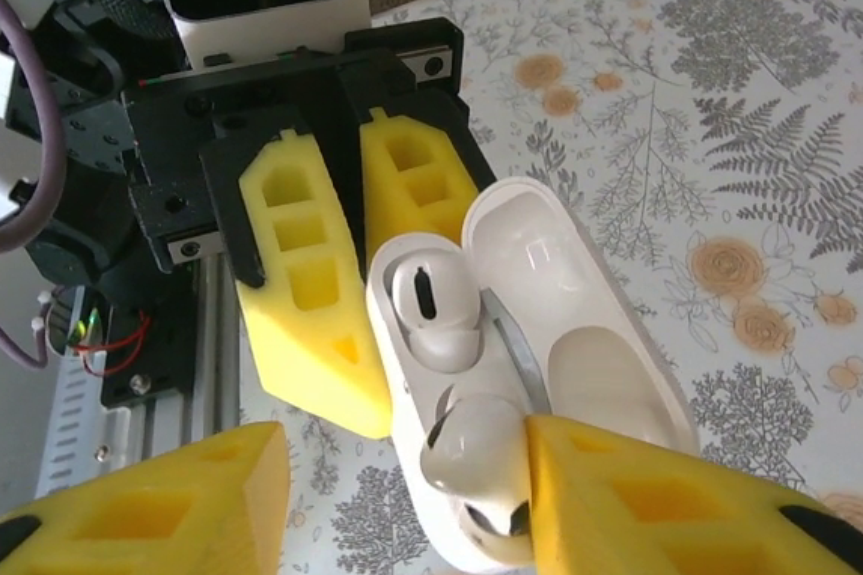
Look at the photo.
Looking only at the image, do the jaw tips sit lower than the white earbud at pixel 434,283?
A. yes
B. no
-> A
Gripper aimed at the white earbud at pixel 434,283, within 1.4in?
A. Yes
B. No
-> A
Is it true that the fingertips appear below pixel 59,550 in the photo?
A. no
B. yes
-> A
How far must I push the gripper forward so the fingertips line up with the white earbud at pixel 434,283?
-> 1.8cm.
